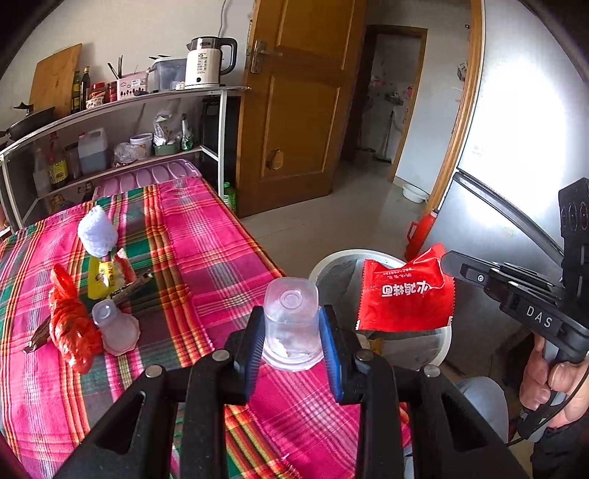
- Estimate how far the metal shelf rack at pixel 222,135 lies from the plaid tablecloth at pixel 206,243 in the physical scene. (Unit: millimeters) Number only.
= 763
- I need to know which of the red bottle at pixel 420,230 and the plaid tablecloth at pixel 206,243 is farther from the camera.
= red bottle
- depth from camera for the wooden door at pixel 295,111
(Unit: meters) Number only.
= 1.063
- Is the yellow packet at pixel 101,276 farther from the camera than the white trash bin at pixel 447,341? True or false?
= False
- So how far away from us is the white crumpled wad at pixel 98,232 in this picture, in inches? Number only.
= 8.6
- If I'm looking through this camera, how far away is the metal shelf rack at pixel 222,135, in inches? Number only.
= 33.2
